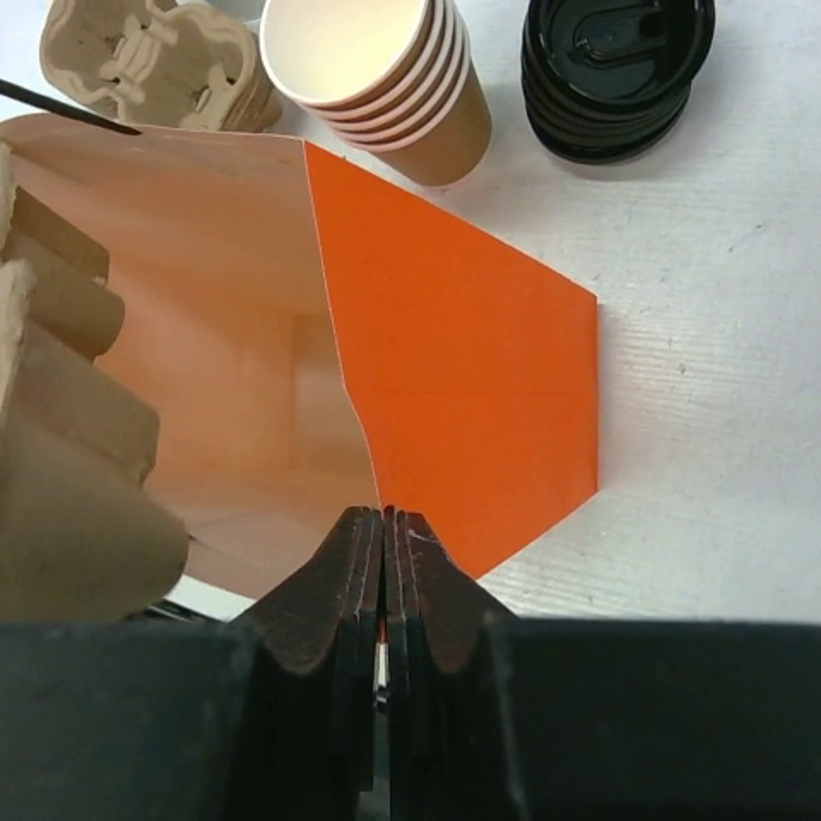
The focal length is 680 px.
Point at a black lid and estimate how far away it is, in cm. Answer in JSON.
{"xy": [620, 55], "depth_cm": 33.6}
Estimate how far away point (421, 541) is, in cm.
11.8
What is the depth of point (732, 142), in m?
0.362
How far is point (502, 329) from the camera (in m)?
0.240
